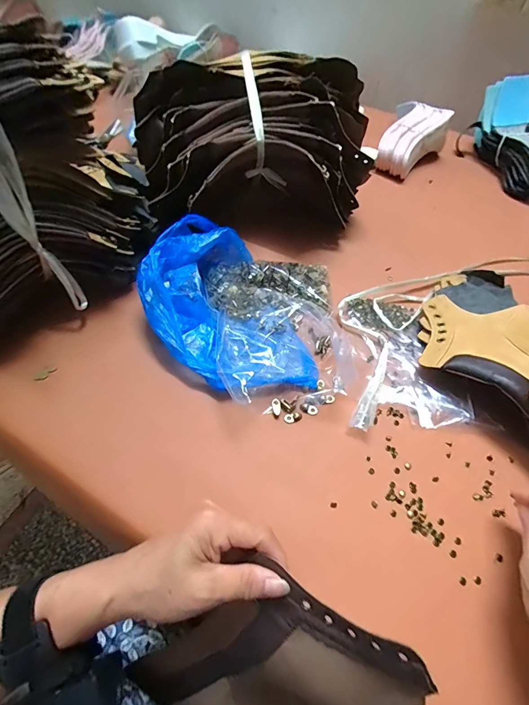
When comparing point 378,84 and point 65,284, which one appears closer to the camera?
point 65,284

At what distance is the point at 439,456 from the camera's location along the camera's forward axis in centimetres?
34.4

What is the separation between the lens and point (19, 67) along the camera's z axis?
271 millimetres

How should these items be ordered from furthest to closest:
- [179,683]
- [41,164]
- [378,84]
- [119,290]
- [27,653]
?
[378,84] > [119,290] > [41,164] > [179,683] > [27,653]

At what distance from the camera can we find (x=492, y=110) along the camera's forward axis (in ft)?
2.16

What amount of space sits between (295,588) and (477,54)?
101.2cm

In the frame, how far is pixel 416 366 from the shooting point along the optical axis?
0.40 m

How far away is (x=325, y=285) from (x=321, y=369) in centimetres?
13.3

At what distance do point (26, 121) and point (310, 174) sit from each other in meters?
0.34

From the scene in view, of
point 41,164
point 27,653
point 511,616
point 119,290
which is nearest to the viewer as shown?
point 27,653

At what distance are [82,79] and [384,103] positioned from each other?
2.815 ft

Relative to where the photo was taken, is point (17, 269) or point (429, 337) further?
point (429, 337)

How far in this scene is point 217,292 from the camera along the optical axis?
0.44m

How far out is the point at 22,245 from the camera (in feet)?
1.16

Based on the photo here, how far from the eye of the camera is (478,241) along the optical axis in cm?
64.2

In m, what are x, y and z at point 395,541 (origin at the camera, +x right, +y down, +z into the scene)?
(0.113, 0.163, 0.300)

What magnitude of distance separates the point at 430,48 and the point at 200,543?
114.4cm

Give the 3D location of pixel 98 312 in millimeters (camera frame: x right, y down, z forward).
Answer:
(-211, -51, 443)

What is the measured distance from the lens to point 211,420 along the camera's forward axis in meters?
0.38

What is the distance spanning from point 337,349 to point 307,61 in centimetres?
38.0

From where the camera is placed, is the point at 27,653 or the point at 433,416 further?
the point at 433,416

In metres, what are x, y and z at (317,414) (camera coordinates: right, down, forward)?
(0.055, 0.064, 0.361)

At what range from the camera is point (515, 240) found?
62.8cm
